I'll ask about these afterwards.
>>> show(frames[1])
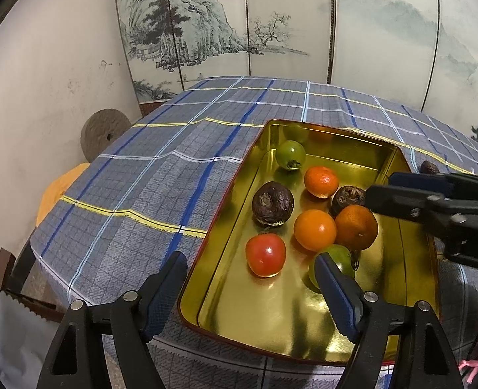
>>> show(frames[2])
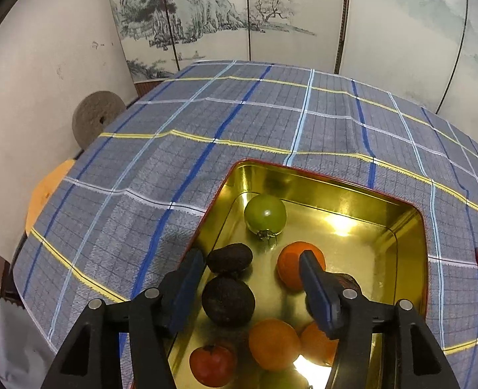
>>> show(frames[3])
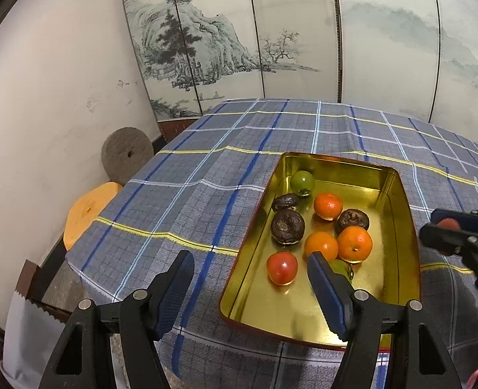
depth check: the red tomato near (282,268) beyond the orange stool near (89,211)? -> No.
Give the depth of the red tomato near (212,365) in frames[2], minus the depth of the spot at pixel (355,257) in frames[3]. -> -81 mm.
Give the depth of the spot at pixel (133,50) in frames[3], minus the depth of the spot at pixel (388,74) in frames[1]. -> 606 mm.
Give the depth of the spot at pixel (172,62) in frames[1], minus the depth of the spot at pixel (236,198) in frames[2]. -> 944 mm.
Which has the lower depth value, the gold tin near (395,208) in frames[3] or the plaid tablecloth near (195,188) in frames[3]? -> The gold tin.
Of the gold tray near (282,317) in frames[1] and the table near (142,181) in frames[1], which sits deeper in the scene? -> The table.
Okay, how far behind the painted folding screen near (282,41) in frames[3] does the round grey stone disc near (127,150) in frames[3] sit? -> 568 mm.
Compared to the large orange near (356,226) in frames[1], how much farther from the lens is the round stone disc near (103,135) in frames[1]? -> 1070 mm.
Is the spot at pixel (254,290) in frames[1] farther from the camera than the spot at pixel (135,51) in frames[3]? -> No.
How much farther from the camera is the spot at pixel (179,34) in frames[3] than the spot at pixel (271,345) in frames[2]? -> 902 mm.
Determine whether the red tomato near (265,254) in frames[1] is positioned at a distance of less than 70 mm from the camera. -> No.
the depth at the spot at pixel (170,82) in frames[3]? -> 1314 mm.
